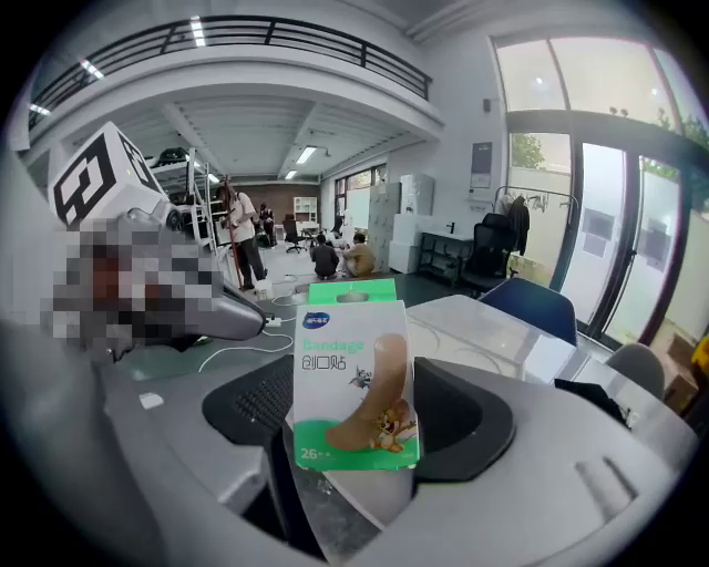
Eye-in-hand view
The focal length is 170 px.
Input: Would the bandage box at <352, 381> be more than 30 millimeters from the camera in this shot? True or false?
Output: true
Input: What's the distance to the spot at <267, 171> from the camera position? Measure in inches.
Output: ~178.2 inches
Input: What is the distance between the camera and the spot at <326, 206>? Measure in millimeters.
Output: ~5130 millimeters
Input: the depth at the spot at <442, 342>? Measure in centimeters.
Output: ~23.0 centimeters
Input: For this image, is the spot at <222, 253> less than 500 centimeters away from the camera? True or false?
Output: true
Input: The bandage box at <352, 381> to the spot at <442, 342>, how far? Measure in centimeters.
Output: ~20.8 centimeters
